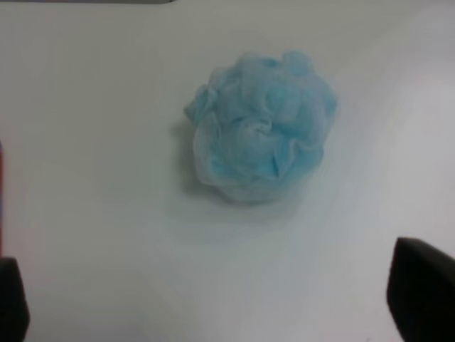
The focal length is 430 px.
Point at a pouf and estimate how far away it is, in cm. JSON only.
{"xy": [262, 136], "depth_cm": 33.1}
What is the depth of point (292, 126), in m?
0.338
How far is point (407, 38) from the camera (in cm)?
51.1
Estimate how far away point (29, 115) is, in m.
0.479
